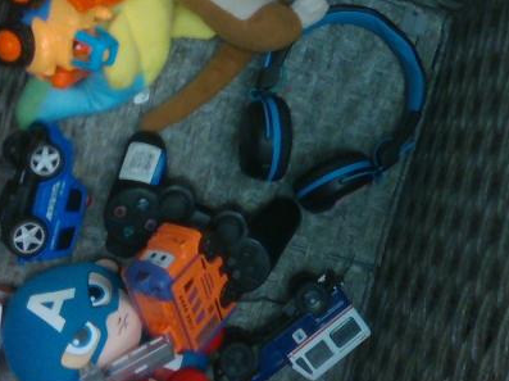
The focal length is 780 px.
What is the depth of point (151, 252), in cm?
53.1
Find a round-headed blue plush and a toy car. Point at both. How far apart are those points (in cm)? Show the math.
Round-headed blue plush: pixel (55, 330), depth ~ 52.3 cm
Toy car: pixel (35, 217), depth ~ 53.2 cm
Offset across the image ~ 7.6 cm
Depth offset = 53.2 - 52.3 = 0.9 cm
Distance = sqrt(offset across the image**2 + depth offset**2) = sqrt(7.6**2 + 0.9**2) = 7.7 cm
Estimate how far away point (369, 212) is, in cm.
64.1
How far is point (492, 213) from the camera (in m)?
0.483
